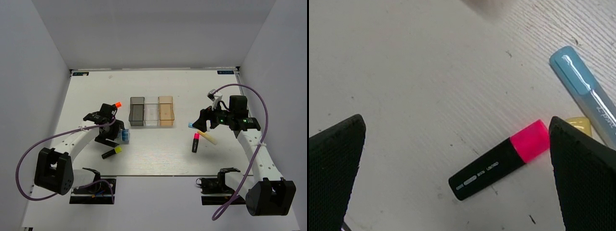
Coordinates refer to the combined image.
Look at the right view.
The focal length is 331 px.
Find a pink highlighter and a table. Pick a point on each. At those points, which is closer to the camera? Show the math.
Pink highlighter: pixel (499, 160), depth ≈ 29.3 cm
Table: pixel (411, 48), depth ≈ 34.5 cm
Depths: 29.3 < 34.5
Answer: pink highlighter
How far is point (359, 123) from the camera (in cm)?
14.3
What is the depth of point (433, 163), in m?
0.33
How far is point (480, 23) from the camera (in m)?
0.33
